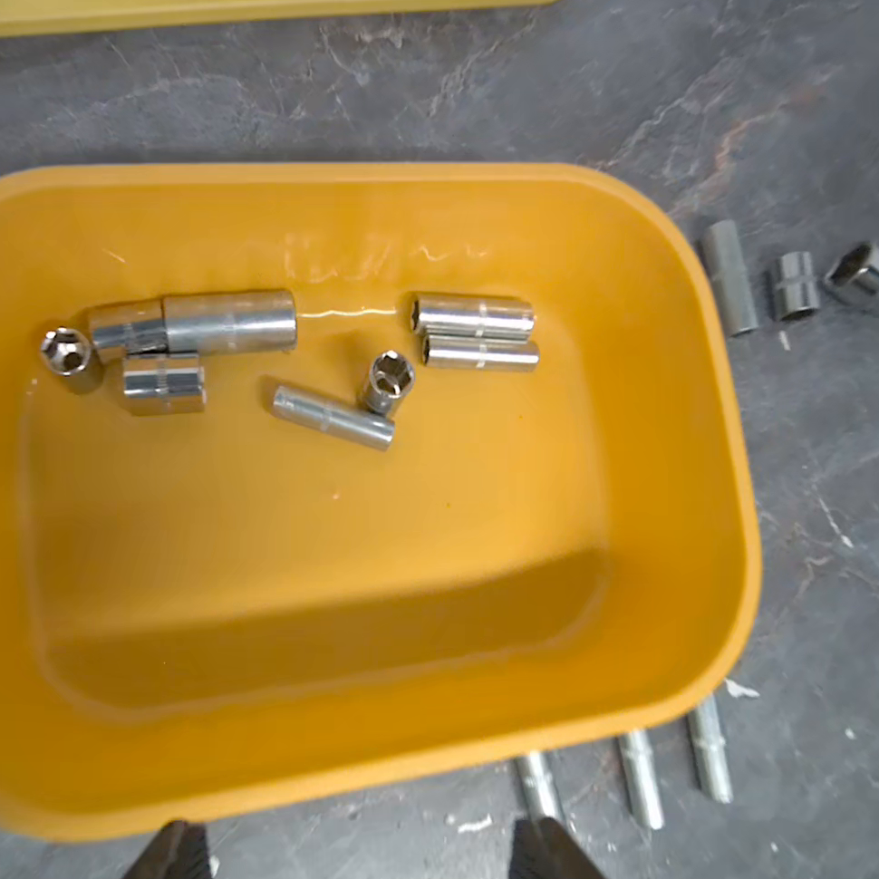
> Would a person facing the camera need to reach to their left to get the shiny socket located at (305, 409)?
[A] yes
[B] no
B
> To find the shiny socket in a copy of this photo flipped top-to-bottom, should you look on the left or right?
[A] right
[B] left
B
